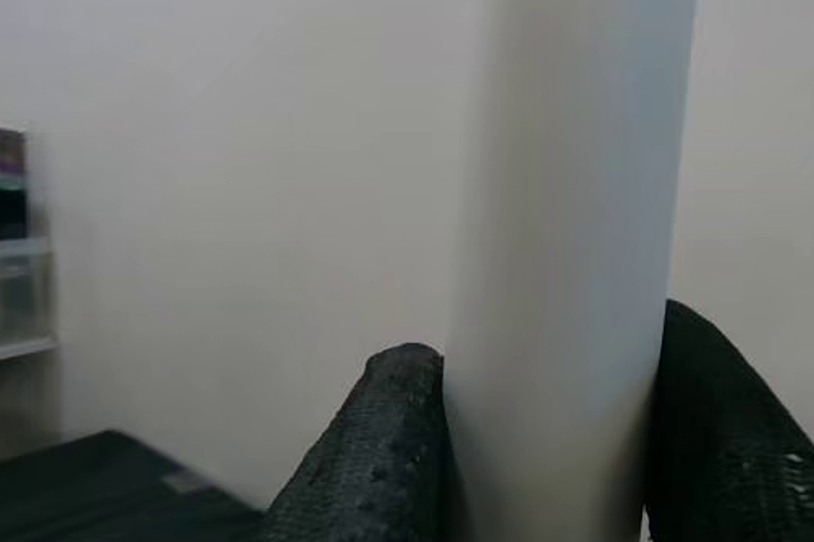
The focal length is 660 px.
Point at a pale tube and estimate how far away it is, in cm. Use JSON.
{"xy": [568, 215], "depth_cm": 7.0}
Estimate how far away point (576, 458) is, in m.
0.075
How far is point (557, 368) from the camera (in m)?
0.073
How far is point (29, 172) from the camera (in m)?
0.835
